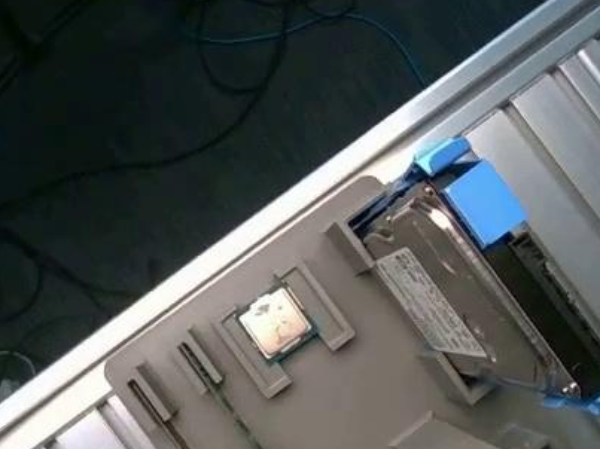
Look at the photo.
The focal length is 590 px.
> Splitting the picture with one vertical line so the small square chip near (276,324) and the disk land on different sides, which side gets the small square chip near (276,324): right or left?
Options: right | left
left
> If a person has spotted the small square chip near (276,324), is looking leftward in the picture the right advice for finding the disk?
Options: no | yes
no
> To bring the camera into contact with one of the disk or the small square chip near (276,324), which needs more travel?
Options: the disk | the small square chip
the small square chip
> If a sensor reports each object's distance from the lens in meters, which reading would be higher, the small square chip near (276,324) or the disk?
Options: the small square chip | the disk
the small square chip
